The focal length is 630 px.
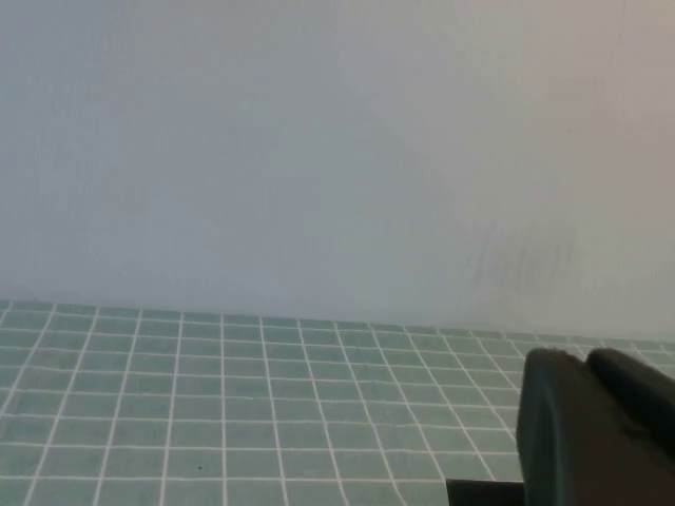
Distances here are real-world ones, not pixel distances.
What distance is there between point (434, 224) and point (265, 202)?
0.210 meters

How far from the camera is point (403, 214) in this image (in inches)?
30.57

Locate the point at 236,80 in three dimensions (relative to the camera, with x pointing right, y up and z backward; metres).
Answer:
(-0.103, 0.193, -0.680)

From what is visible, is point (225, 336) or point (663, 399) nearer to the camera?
point (663, 399)

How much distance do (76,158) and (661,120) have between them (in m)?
0.678

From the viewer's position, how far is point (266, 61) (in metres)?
0.675

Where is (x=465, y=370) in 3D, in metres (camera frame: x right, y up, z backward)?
(0.155, -0.128, -0.751)

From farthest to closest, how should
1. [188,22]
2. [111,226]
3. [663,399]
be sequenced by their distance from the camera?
[111,226] > [188,22] > [663,399]

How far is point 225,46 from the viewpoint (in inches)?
26.10

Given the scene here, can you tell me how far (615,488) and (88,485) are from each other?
0.500 m

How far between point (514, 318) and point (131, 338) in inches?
19.48

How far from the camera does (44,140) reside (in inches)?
26.87

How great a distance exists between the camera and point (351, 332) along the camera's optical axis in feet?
2.638

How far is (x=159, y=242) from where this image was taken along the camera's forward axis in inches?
29.58

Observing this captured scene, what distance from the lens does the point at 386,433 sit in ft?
1.998

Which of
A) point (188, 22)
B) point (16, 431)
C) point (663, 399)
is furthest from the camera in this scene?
point (188, 22)

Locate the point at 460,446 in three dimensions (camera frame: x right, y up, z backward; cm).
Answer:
(12.0, -17.5, -60.6)

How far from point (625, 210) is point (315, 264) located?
0.401 meters

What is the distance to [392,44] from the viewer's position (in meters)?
0.686

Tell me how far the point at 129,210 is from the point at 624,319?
26.47 inches

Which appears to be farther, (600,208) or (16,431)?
(600,208)

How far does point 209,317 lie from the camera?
0.789 metres

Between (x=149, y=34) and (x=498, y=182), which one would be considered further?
(x=498, y=182)
